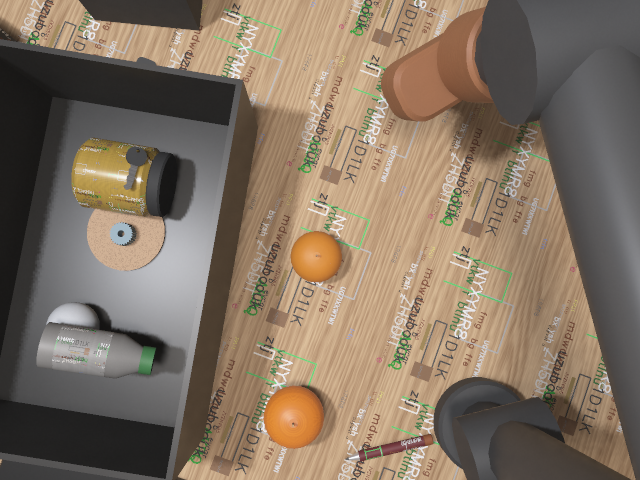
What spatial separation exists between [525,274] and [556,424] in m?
0.207

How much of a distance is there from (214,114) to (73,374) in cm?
35.0

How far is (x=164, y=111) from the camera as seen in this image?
0.700 m

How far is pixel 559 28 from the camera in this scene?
12.60 inches

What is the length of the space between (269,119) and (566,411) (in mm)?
508

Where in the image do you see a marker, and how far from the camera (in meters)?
(392,448), 0.688 meters

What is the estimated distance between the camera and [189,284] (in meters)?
0.706

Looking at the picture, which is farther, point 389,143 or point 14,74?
point 389,143

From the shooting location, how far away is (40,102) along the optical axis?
691 mm

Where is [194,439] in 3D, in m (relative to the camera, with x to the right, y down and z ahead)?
(-0.134, 0.212, 0.623)

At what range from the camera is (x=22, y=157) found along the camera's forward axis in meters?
0.671

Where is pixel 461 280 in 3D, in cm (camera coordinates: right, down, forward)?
(17.3, 5.0, 71.6)

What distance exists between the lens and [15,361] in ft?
2.280

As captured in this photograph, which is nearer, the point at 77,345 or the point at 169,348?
the point at 77,345

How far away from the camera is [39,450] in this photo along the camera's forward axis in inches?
21.52

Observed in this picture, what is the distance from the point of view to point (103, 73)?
0.588m

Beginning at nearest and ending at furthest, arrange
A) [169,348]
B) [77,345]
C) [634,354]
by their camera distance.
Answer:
[634,354]
[77,345]
[169,348]

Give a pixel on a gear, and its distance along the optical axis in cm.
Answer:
(119, 231), 69.0 cm

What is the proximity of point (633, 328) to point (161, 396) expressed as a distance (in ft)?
1.811
